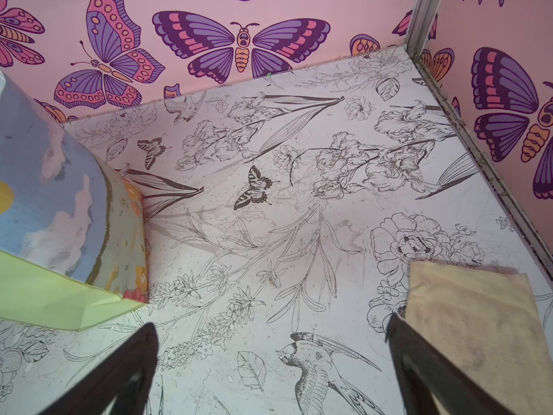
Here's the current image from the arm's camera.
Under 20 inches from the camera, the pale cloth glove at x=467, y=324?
yes
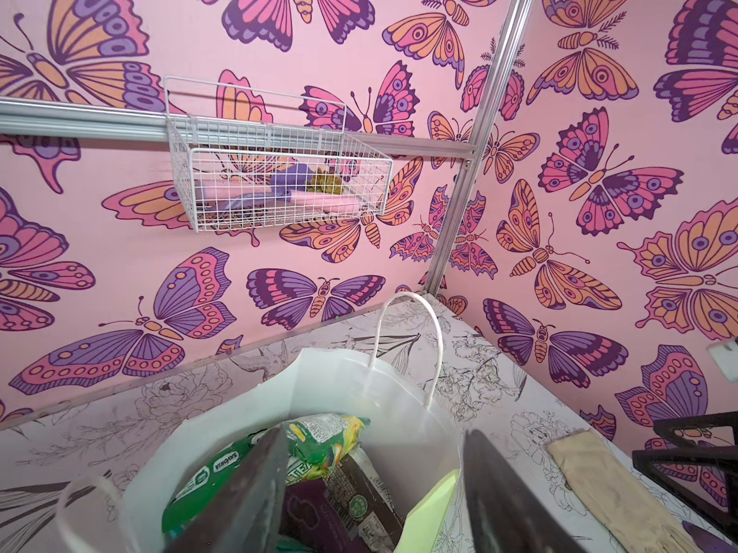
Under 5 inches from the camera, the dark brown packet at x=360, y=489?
no
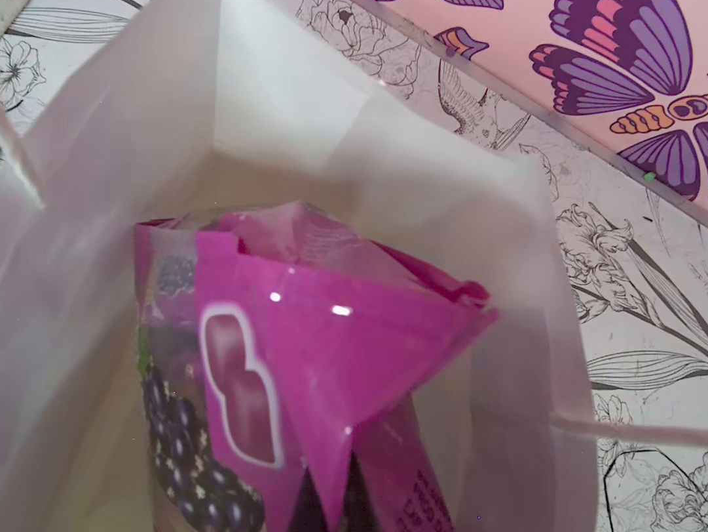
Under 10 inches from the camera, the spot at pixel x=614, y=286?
no
